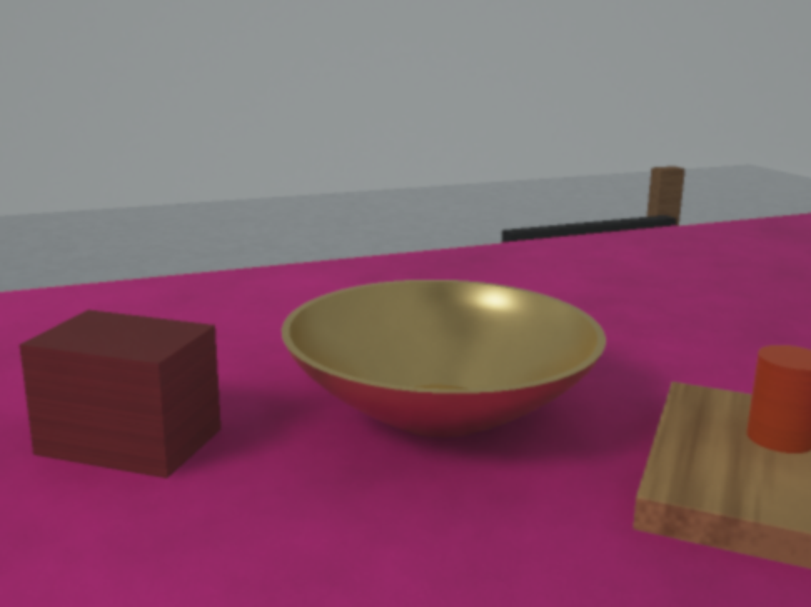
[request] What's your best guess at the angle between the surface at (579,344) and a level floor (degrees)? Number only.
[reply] 53
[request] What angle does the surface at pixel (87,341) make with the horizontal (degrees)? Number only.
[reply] 0
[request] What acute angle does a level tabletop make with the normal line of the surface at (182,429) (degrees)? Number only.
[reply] 0
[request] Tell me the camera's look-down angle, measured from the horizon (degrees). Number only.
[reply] 19
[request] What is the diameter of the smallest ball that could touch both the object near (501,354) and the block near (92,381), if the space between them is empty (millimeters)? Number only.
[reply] 23
